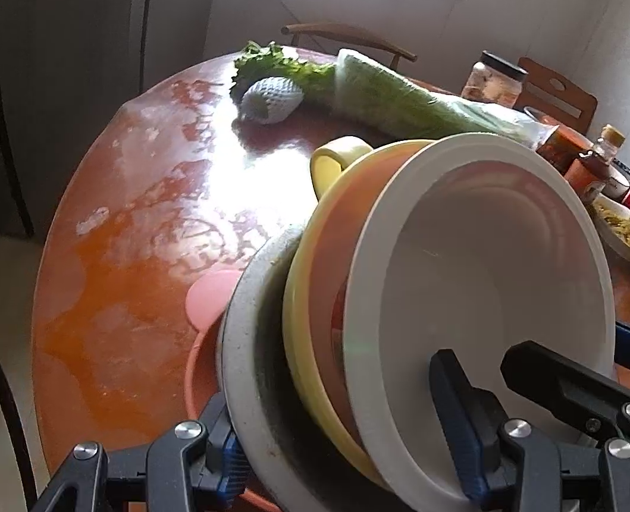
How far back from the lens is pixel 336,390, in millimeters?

around 78 mm

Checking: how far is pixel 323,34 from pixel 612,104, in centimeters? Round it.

around 114 cm

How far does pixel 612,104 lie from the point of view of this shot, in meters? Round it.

around 0.98 m

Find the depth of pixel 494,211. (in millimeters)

around 114 mm

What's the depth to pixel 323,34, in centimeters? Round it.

around 111 cm

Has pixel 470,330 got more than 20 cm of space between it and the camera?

nope

